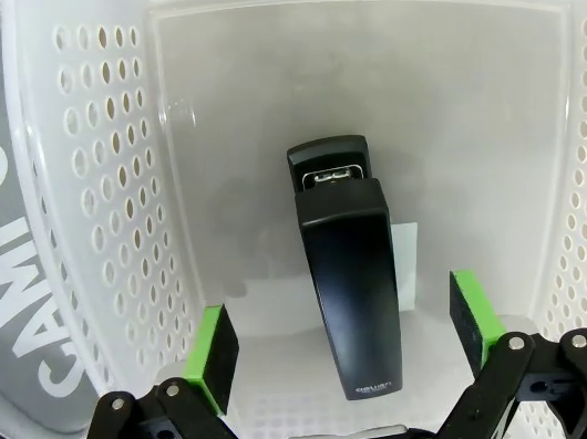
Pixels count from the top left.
Can the hand, opened 5.6 centimetres, get around the small black stapler? Write 1 for yes and 0 for no.
Answer:
1
